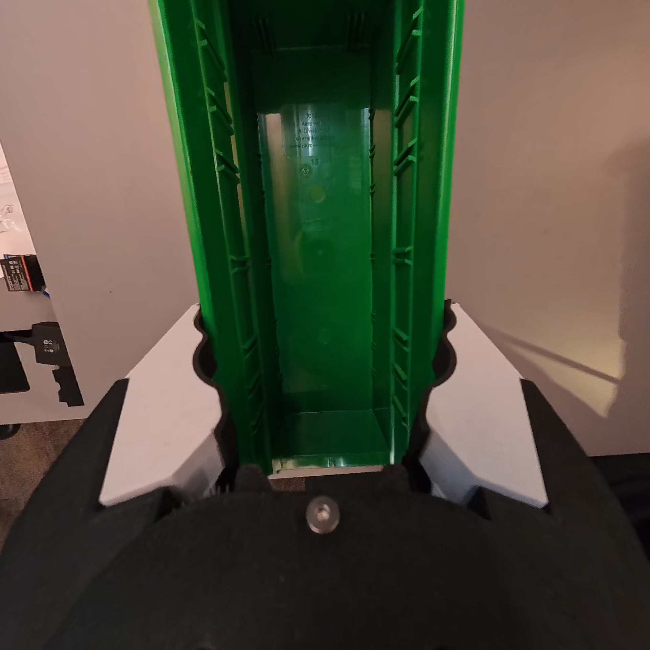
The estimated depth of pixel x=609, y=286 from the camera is 11 in.
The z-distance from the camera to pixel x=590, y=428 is 12 in.
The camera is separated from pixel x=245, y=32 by 6 in.
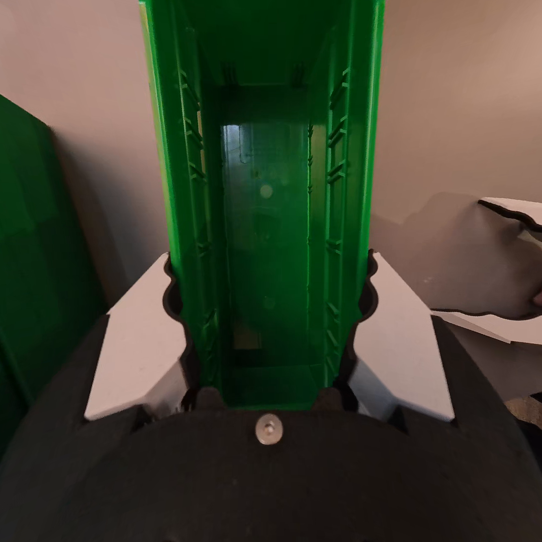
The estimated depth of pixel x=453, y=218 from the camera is 9 in.
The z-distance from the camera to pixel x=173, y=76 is 4 in.
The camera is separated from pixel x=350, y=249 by 5 in.
